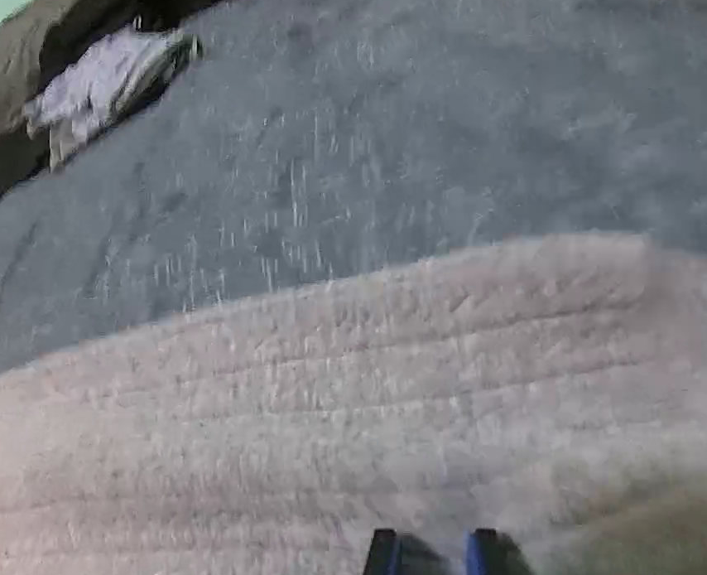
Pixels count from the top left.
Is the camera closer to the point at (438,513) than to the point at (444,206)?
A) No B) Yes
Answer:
B)
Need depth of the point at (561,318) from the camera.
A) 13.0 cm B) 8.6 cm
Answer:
A)
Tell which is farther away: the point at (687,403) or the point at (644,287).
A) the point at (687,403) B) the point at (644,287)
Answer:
B)
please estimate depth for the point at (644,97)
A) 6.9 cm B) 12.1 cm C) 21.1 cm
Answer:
C)
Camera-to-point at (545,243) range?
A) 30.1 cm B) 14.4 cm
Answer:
B)
